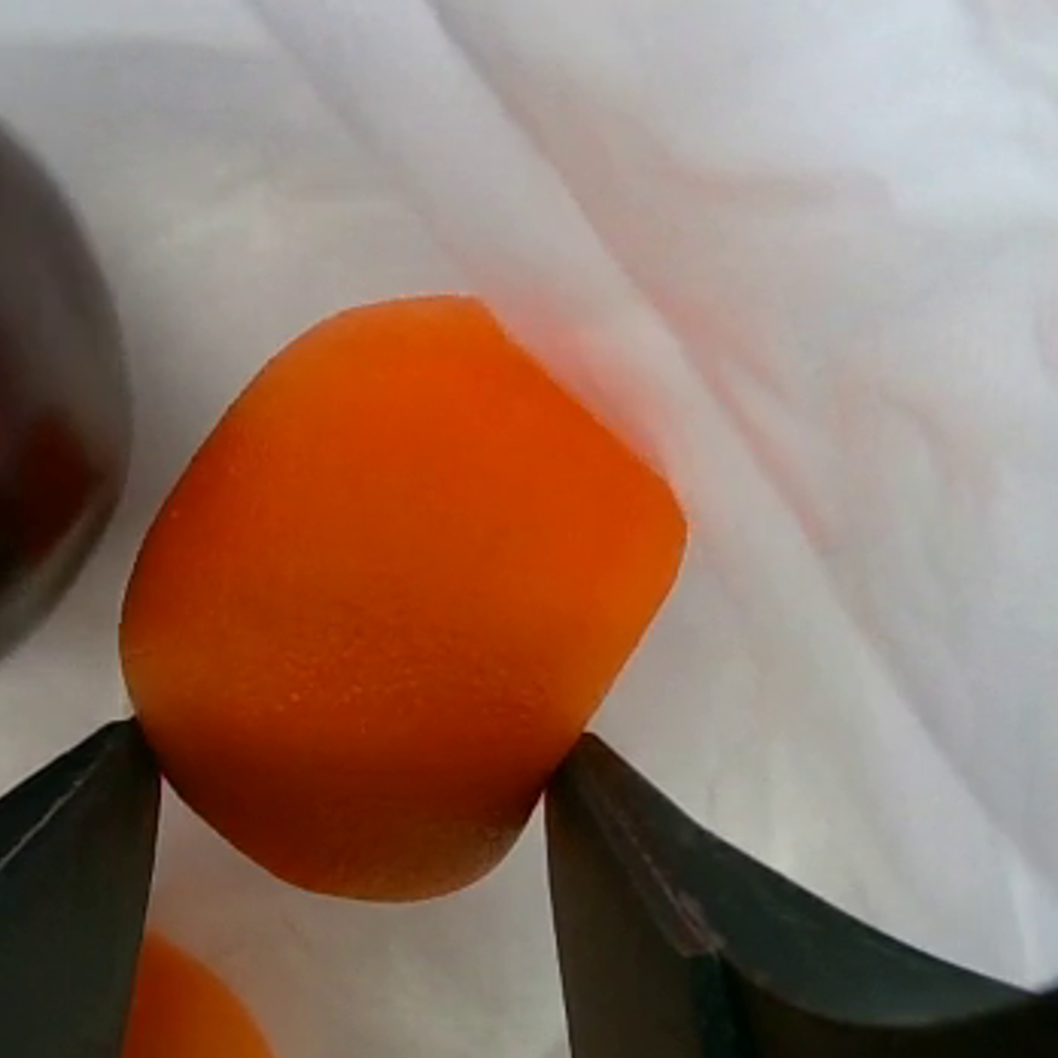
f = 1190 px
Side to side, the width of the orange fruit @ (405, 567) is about five centimetres.
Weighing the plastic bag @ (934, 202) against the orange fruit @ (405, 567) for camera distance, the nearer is the orange fruit.
